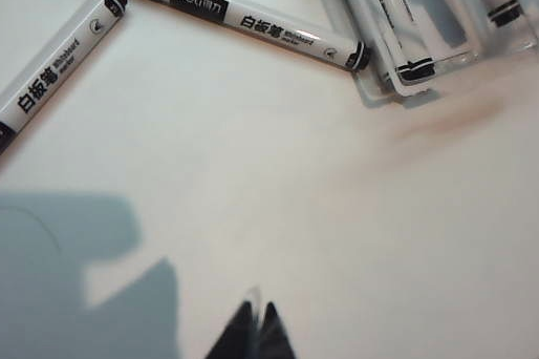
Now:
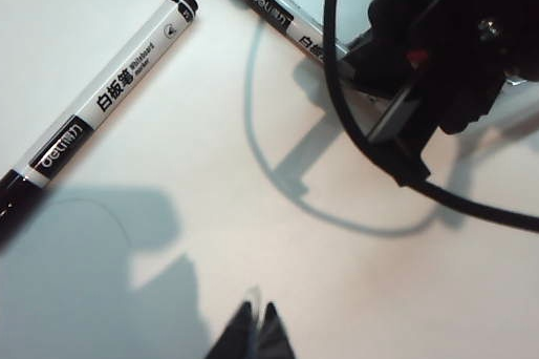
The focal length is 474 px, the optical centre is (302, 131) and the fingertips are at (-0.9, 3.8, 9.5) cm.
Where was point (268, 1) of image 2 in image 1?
out of view
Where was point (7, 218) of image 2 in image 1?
out of view
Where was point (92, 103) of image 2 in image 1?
[13, 104]
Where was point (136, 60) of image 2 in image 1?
[60, 57]
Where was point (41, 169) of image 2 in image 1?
out of view
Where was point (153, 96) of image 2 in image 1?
[81, 96]
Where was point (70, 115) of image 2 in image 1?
out of view
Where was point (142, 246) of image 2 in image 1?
[95, 257]
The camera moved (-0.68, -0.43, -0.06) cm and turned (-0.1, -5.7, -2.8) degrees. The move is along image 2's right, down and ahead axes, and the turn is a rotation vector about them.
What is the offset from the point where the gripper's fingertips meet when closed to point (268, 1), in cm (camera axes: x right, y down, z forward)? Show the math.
Match in image 1: out of view, so can't triangulate
Depth by eye: about 24.6 cm
Right of the camera = (x - centre x) * depth / focal length = (268 - 302) * 24.6 / 474 = -1.8 cm
Down from the camera = (y - centre y) * depth / focal length = (1 - 131) * 24.6 / 474 = -6.7 cm
Offset = (right, down, depth) - fingertips = (-1.8, -6.7, 24.6) - (-0.9, 3.8, 9.5) = (-0.9, -10.5, 15.1) cm
Between the fingers? no
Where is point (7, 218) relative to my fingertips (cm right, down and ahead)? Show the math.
Match in image 1: out of view, so can't triangulate
Depth by eye: about 19.7 cm
Right of the camera: about -12.1 cm
Down from the camera: about 3.6 cm
Offset = (right, down, depth) - fingertips = (-12.1, 3.6, 19.7) - (-0.9, 3.8, 9.5) = (-11.2, -0.2, 10.2) cm
Between the fingers? no
